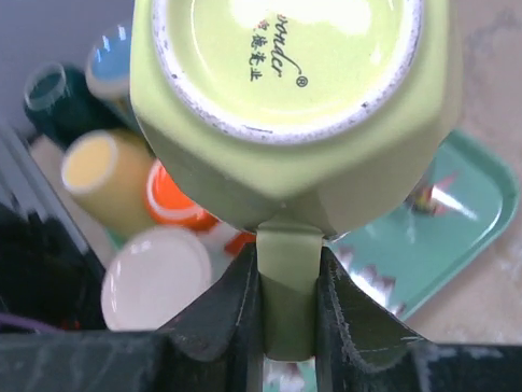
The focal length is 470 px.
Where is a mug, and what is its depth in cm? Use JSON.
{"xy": [297, 61], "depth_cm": 8.3}
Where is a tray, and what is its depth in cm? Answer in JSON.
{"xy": [401, 255], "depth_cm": 38.3}
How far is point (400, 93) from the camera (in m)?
0.08
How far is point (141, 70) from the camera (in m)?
0.08
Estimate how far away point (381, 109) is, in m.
0.08
